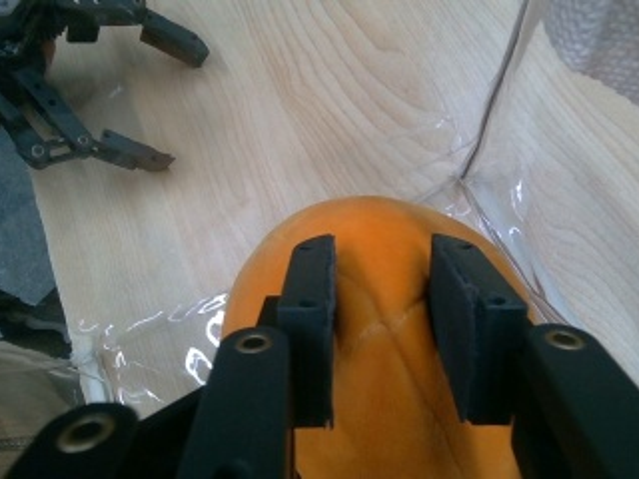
Say how far the point at <550, 192> is from the point at <448, 88>. [cm] Answer in a sentence.
=> Measured point to point, the point at <550, 192> and the point at <448, 88> are 8.8 cm apart.
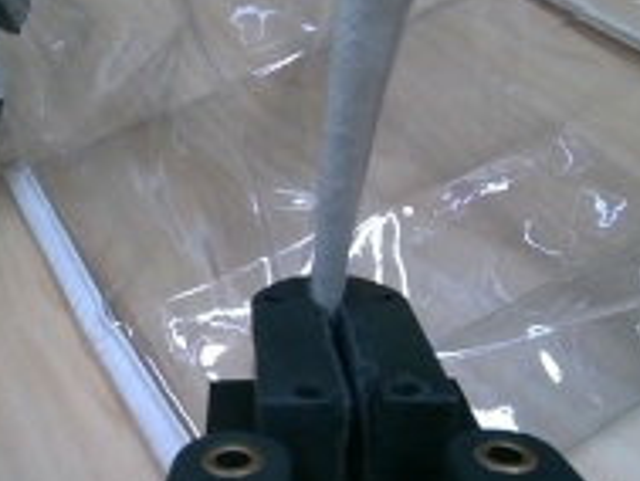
Say how far the point at <441, 340> is from the point at <208, 320>. [cm] Answer in a sentence.
=> Measured point to point, the point at <441, 340> and the point at <208, 320> are 7.1 cm apart.
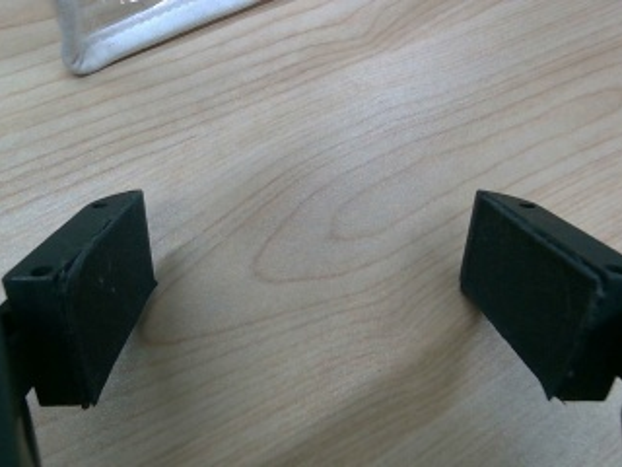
Say how far the point at <103, 244> is from the point at <121, 168>. [cm] Answer in a sentence.
=> Measured point to point, the point at <103, 244> and the point at <121, 168> are 4.6 cm apart.
